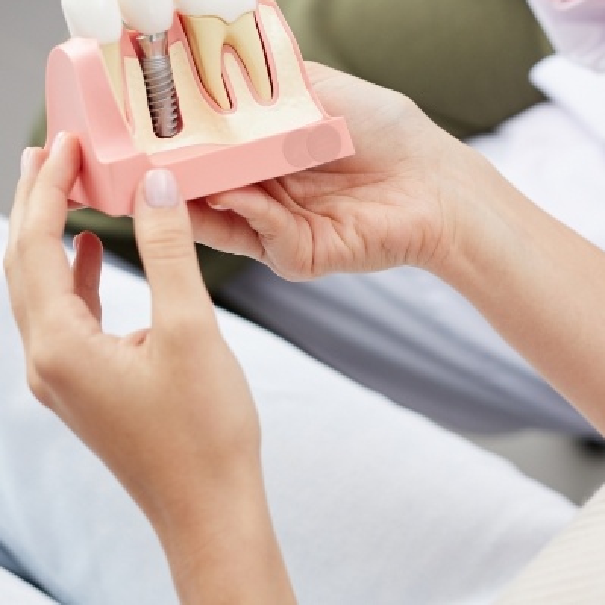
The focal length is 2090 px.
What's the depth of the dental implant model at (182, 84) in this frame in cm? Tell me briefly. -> Maybe 66.1 cm.
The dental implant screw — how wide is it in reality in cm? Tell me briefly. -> Roughly 0.9 cm.
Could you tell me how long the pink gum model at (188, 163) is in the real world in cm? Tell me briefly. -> Looks like 9.1 cm.
